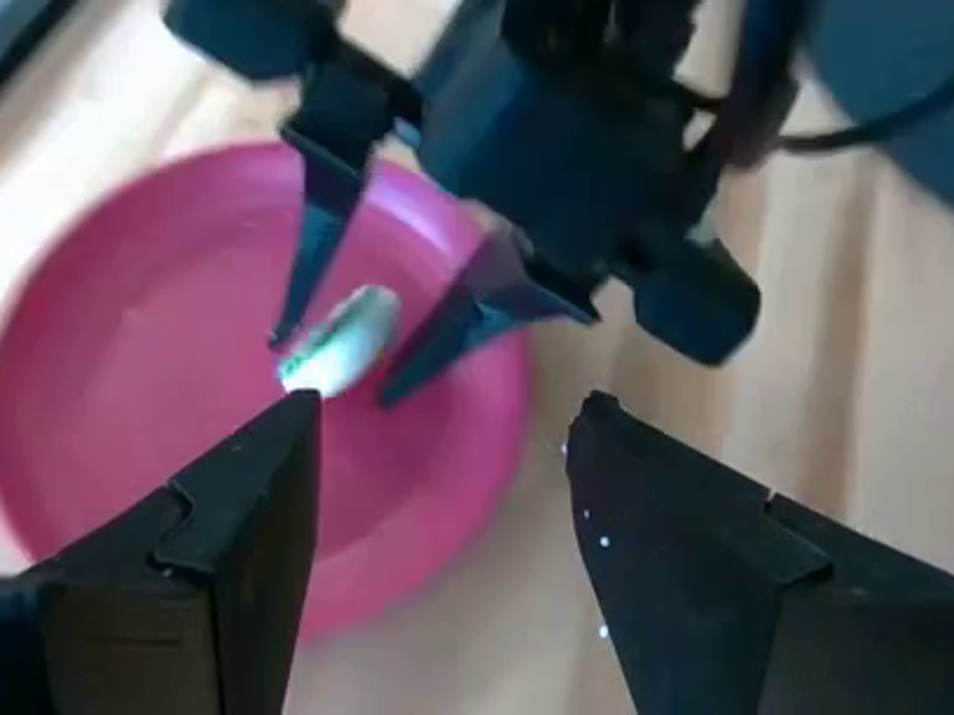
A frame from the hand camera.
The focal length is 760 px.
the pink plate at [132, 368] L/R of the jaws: left
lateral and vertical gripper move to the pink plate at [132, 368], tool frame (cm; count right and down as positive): (-11, 7)
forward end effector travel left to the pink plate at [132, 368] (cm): 18
